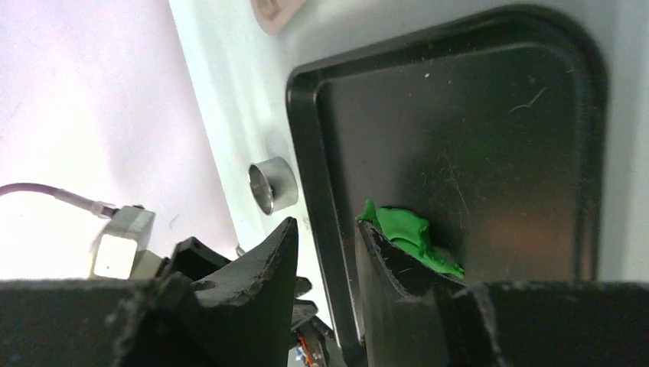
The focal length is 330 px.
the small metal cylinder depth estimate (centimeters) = 38.7
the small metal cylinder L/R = left
